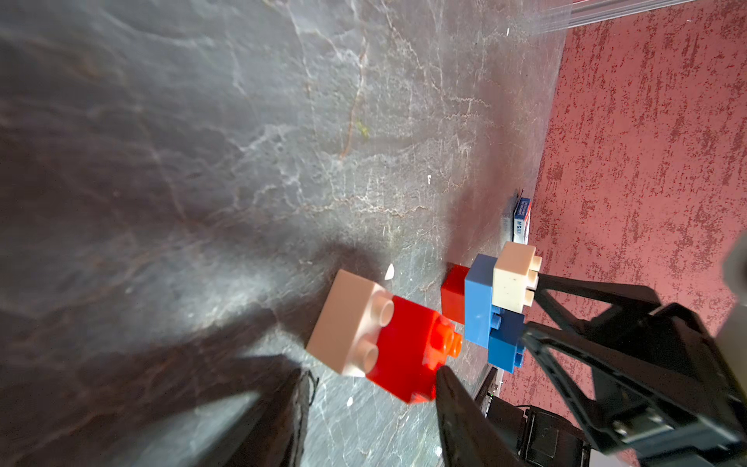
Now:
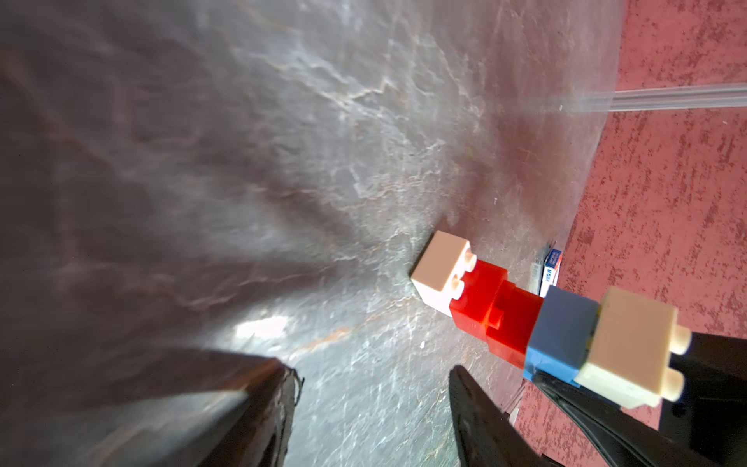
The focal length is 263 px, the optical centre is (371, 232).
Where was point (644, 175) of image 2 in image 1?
[609, 95]
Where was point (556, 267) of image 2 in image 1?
[526, 217]
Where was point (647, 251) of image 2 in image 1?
[617, 177]
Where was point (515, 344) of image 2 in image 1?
moved
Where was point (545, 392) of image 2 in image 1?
moved
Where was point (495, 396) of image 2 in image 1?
[478, 363]
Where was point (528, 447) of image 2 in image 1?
on the gripper
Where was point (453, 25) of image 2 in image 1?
out of view
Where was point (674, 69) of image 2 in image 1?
out of view
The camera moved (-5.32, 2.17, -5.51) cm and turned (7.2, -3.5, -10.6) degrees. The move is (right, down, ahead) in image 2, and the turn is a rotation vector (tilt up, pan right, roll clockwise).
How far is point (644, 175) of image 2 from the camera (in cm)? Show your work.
In image 1: (609, 95)
Lens distortion: small, but non-square pixels can throw off triangulation
Depth by eye ~ 64.3 cm
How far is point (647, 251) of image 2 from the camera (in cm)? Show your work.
In image 1: (617, 177)
Lens distortion: small
Corrected for the turn = (617, 177) rotated by (-7.2, 3.5, 10.6) degrees = (650, 258)
Shift in y = 258 - 251 = 7 px, too small to triangulate
Depth by eye ~ 61.7 cm
